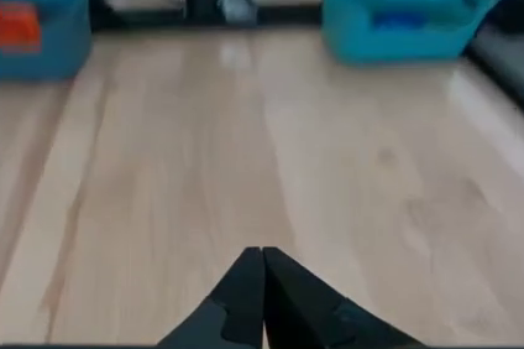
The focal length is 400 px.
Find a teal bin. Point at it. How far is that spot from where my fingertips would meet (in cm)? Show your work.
Where the fingertips would meet: pixel (261, 263), depth ≈ 10.9 cm
Teal bin: pixel (405, 14), depth ≈ 59.1 cm
Forward = object depth - fingertip depth = 59.1 - 10.9 = 48.2 cm
Right of the fingertips ≈ 26.3 cm
Down from the fingertips ≈ -28.7 cm
Straight-line distance = sqrt(forward^2 + right^2 + down^2) = sqrt(48.2^2 + 26.3^2 + (-28.7)^2) = 62.0 cm
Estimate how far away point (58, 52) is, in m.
0.478
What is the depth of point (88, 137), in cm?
42.2
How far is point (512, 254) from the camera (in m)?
0.316
